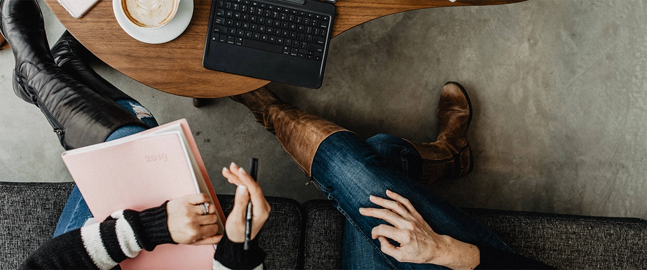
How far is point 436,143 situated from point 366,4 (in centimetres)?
80

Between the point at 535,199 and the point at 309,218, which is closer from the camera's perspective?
the point at 309,218

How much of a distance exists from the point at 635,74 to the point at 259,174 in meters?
1.93

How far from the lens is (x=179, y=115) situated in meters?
1.58

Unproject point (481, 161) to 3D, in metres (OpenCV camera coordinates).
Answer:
(0.77, 0.13, 1.68)

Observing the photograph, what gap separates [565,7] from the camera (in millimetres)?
1708

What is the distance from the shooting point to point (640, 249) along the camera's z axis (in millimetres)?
1148

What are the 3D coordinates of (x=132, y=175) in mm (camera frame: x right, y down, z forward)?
(-480, 102, 860)

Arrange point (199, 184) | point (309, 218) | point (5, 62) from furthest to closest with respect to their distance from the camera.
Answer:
point (5, 62) → point (309, 218) → point (199, 184)

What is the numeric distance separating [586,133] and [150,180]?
6.30 ft

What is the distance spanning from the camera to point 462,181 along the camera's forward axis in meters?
1.66

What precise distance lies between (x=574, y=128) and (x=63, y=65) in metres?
2.28

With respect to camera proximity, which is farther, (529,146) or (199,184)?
(529,146)

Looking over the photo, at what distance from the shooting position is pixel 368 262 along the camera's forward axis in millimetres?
1120

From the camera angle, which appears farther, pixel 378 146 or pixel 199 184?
pixel 378 146

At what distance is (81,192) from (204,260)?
352mm

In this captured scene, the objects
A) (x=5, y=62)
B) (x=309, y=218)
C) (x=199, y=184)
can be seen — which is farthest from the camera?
(x=5, y=62)

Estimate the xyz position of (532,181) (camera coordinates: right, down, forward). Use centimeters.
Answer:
(102, 22, 167)

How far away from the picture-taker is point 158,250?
925mm

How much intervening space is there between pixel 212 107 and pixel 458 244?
1174 millimetres

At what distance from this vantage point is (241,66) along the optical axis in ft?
3.07

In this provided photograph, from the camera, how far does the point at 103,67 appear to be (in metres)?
1.54

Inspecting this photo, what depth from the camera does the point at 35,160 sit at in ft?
5.04
